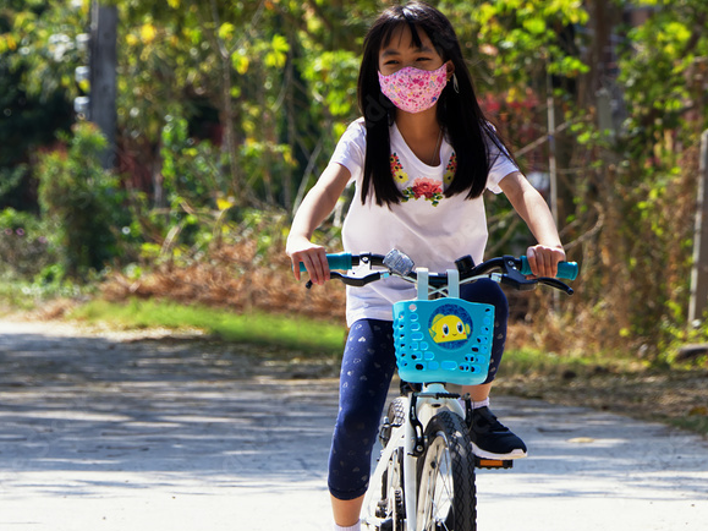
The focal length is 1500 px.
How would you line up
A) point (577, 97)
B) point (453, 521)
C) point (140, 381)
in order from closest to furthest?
point (453, 521), point (140, 381), point (577, 97)

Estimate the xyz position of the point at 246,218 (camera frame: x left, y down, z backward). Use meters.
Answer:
(1.17, -0.51, -16.31)

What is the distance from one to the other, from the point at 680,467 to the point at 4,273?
61.8ft

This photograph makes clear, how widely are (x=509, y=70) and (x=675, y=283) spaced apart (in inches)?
107

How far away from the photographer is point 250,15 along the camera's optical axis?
17.0 metres

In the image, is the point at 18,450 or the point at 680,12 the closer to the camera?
the point at 18,450

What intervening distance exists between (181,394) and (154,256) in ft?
24.2

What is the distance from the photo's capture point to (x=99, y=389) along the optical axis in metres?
11.0

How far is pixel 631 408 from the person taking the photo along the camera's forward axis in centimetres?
969

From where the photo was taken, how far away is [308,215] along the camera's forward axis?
4.10 m

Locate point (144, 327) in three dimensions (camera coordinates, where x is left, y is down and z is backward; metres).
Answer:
(2.33, 0.69, -16.68)

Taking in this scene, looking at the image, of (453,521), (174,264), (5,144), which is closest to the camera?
(453,521)

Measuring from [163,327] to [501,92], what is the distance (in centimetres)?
488

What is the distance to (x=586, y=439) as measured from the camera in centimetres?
822

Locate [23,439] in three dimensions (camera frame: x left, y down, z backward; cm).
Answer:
(185, 97, -835)

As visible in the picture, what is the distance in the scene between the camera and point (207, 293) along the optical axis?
1658 centimetres

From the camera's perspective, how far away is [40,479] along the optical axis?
6.98 metres

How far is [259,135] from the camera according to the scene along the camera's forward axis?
19747 millimetres

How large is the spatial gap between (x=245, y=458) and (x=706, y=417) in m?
2.92

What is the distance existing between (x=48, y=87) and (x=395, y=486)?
2709cm

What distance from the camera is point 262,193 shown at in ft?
63.6

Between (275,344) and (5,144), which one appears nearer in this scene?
(275,344)

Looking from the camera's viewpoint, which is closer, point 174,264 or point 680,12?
point 680,12
